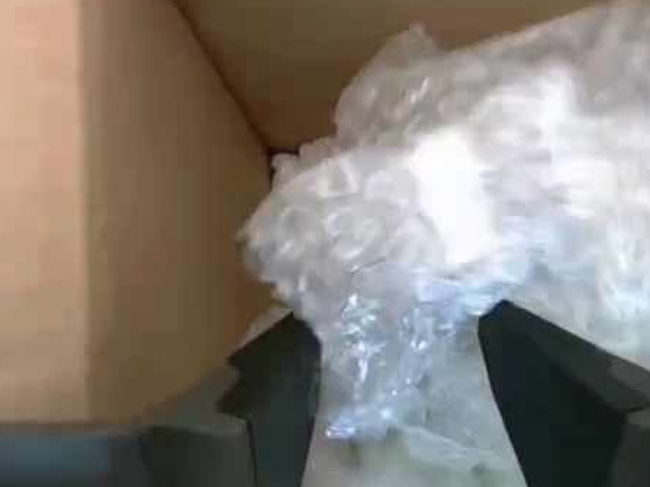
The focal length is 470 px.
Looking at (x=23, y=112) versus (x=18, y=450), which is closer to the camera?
(x=18, y=450)

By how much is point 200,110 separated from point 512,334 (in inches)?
5.00

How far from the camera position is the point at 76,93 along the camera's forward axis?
94 mm

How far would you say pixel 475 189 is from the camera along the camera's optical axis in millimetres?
99

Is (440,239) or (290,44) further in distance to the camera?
(290,44)

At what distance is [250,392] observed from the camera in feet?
0.211

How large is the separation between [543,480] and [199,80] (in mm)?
155

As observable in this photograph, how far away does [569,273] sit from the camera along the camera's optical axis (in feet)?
0.336

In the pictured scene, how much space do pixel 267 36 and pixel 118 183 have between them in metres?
0.092

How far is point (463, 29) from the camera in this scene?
0.554ft

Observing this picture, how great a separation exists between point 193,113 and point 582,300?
127 mm

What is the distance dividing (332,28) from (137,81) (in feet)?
0.255

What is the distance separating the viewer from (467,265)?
0.094 m

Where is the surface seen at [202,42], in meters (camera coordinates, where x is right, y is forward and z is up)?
(-0.043, 0.171, 0.072)

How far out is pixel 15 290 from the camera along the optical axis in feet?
0.287

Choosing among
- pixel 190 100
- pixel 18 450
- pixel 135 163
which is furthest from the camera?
pixel 190 100

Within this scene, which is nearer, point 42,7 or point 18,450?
point 18,450

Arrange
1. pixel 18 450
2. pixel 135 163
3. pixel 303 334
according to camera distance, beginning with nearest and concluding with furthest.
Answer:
pixel 18 450 < pixel 303 334 < pixel 135 163

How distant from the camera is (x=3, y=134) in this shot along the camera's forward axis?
90 millimetres

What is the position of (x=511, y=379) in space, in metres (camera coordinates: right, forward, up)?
(0.035, 0.084, -0.025)

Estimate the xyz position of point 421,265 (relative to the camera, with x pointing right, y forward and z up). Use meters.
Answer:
(0.020, 0.094, -0.005)

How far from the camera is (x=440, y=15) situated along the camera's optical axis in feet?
0.532

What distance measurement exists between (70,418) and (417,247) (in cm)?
7.1
